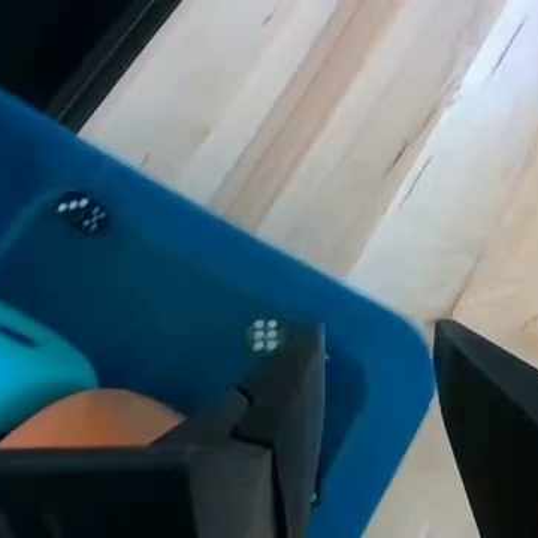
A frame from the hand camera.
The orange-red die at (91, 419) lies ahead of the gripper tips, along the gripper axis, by 0.7 centimeters.
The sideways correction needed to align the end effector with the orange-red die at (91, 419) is 7.5 centimeters left.
